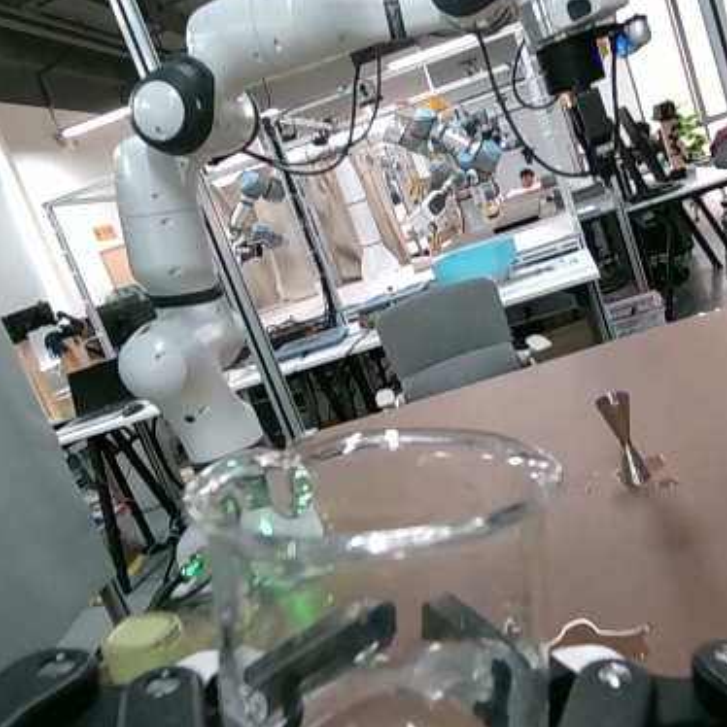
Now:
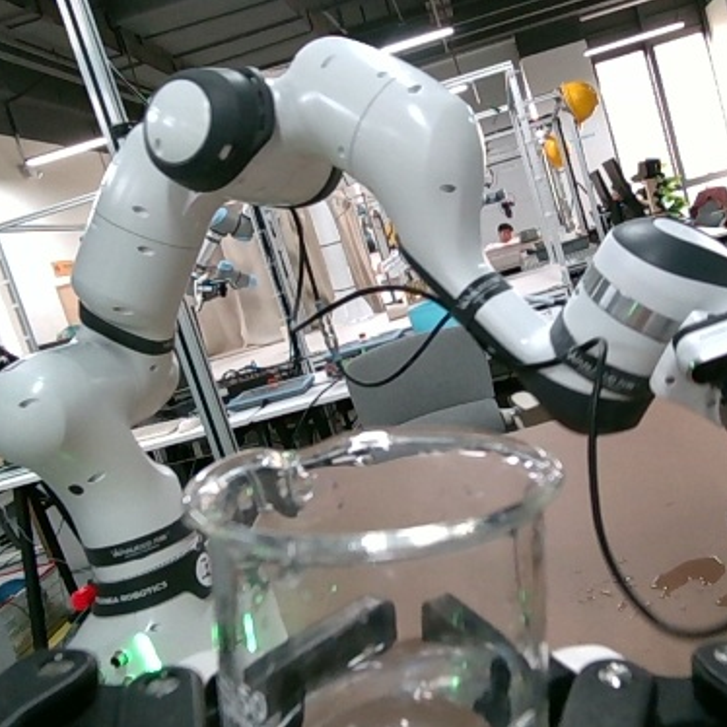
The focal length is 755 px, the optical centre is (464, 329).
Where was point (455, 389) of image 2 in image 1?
[476, 335]
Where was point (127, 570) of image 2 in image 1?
hidden
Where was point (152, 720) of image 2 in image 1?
on the gripper
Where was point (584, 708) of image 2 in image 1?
on the gripper
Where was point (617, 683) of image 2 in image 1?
on the gripper
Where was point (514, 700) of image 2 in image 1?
on the gripper
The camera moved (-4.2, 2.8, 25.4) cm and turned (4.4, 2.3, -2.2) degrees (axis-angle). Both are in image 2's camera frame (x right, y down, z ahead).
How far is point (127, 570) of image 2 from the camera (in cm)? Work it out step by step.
In image 1: hidden, so can't triangulate
Estimated depth ≈ 77.4 cm
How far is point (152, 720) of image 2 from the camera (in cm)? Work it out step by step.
In image 1: it moves with the camera, so can't triangulate
Estimated depth ≈ 10.2 cm
